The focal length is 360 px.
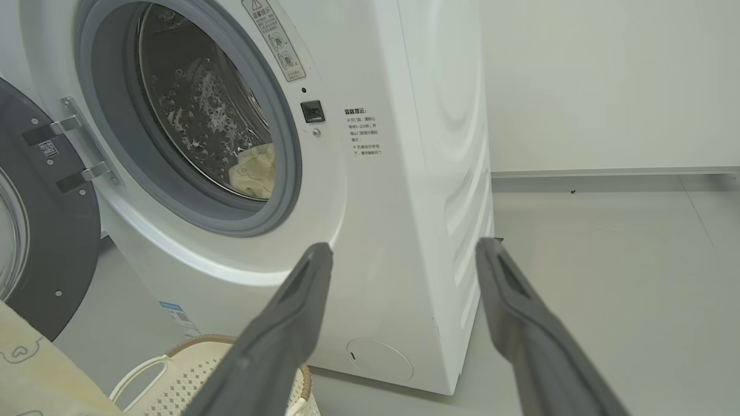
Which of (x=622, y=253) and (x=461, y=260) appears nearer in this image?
(x=461, y=260)

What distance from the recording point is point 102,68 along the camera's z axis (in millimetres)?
502

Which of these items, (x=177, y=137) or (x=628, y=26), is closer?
(x=177, y=137)

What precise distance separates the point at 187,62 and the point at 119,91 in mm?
109

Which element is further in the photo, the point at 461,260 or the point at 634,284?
the point at 634,284

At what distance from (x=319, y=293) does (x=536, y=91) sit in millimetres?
928

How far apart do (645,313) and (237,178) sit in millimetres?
779

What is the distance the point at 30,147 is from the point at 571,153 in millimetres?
1065

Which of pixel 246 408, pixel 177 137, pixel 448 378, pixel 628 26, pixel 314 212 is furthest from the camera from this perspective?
pixel 628 26

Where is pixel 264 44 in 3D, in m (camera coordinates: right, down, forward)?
(-0.104, -0.163, 0.366)

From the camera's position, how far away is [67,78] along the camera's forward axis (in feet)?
1.70

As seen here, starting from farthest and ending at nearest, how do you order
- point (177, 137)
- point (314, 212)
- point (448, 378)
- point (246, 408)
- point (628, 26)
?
point (628, 26), point (177, 137), point (448, 378), point (314, 212), point (246, 408)

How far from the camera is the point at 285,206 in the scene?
1.585 feet

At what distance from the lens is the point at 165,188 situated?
0.58m

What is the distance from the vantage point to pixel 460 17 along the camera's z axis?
18.63 inches

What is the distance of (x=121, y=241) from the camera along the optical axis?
2.222 feet

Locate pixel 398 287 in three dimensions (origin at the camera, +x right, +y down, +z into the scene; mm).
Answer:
(37, 99, 454)

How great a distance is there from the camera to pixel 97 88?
50.8 centimetres

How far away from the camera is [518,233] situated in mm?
896

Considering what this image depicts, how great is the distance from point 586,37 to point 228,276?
2.902 ft

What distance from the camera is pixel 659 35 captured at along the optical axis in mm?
709

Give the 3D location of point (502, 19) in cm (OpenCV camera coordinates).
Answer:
(30.8, -43.9, 80.1)

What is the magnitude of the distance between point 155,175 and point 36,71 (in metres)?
0.20
